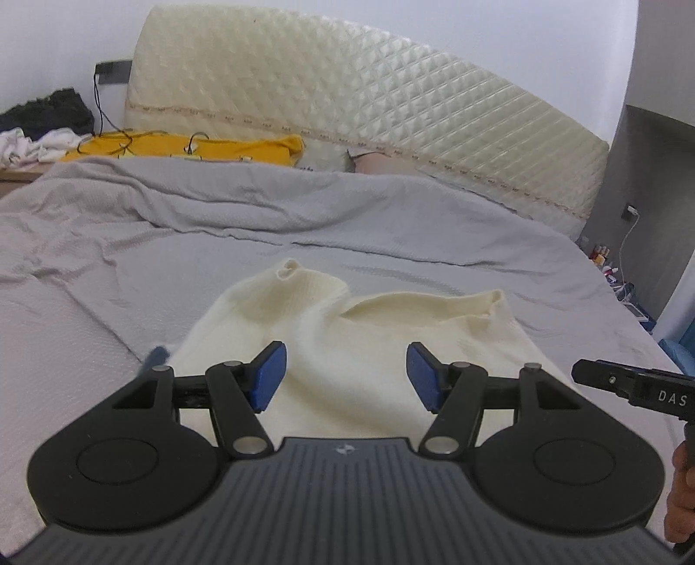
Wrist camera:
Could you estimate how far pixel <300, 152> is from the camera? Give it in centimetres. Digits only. 90.7
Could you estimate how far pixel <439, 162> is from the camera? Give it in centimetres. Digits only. 96.9
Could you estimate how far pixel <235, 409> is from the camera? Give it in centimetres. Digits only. 7.4
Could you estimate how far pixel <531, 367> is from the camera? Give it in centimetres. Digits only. 9.0
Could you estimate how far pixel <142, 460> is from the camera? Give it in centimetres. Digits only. 4.8
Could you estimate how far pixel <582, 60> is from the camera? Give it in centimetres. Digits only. 83.3
